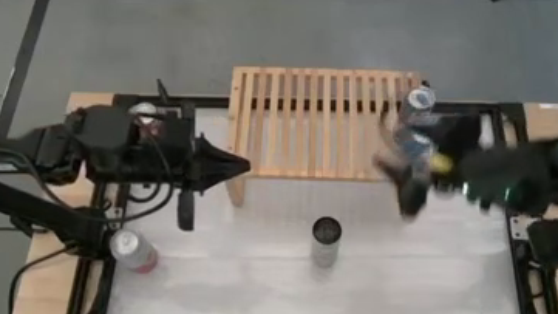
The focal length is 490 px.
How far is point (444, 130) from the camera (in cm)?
59.0
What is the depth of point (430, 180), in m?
0.643
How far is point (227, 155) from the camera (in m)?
0.685
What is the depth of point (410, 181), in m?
0.616
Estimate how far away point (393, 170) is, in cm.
65.9
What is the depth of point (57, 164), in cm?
61.6
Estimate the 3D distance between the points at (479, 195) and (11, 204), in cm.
73.1
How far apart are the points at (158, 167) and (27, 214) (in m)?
0.353
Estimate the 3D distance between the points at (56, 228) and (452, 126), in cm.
70.4
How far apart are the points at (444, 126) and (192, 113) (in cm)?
33.8
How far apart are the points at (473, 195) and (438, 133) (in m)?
0.094
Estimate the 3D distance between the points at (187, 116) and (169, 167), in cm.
8.7
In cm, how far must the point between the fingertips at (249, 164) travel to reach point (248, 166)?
0.9
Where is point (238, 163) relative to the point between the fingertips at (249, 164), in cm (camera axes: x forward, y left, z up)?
-1.1, 1.4, 0.2
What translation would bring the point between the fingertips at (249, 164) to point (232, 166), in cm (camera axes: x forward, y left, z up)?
-1.8, 2.1, -0.3
